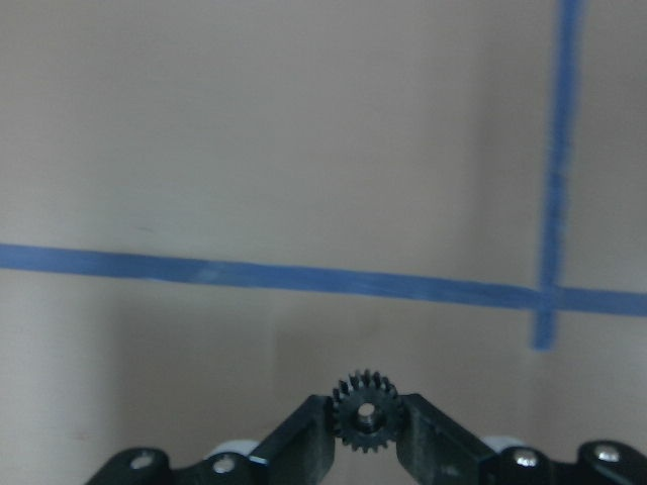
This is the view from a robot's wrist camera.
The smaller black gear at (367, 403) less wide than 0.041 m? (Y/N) Y.
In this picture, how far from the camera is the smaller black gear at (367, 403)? Looks like 0.137 m.
